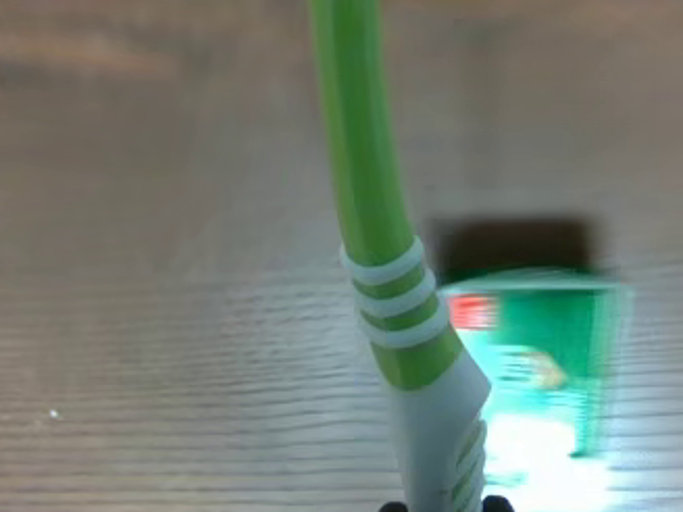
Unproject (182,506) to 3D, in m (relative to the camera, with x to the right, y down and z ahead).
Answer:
(-0.064, 0.102, 0.277)

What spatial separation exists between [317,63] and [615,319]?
0.135 m

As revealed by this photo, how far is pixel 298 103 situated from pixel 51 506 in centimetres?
19.2

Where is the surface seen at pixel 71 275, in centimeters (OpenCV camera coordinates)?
(-9.3, 0.7, 24.8)

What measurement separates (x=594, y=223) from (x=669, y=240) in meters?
0.028

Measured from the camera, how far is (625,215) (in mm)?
222

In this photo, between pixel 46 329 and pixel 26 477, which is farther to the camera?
pixel 26 477

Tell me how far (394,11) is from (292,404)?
143mm

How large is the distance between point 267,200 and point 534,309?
0.312ft

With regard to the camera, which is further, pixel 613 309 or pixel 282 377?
pixel 282 377

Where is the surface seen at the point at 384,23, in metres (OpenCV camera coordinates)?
(0.014, -0.071, 0.211)

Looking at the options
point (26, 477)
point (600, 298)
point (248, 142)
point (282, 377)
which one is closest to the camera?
point (600, 298)

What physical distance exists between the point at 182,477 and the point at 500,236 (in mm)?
157

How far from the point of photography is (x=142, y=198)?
0.237 metres

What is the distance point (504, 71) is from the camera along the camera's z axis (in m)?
0.212

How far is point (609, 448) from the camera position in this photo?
25.0 centimetres

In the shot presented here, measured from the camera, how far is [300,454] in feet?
0.865

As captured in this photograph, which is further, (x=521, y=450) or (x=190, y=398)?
(x=190, y=398)

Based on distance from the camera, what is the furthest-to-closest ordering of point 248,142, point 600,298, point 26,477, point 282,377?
point 26,477 > point 282,377 > point 248,142 > point 600,298

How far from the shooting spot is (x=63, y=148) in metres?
0.234

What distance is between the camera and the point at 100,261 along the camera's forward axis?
9.65 inches

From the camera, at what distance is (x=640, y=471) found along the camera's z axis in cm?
25.2

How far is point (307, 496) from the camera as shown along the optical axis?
0.885 feet
